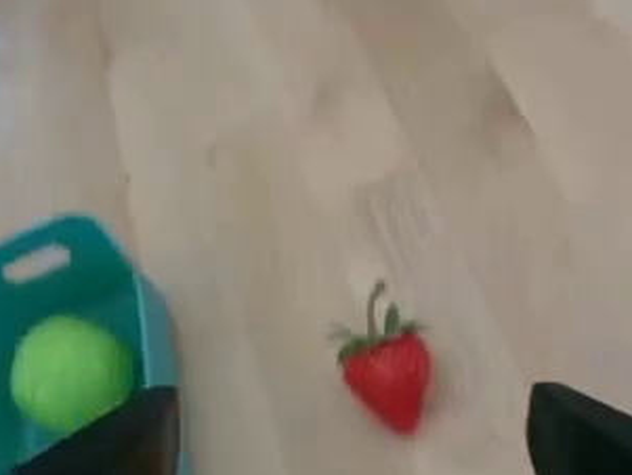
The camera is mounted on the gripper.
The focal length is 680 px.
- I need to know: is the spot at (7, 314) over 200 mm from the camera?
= yes
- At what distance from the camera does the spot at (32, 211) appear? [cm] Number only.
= 38.0
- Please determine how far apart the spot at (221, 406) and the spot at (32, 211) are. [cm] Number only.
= 18.1
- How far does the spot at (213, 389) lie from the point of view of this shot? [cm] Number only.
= 28.2
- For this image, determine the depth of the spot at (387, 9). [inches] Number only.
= 13.8
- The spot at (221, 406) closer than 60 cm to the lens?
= yes
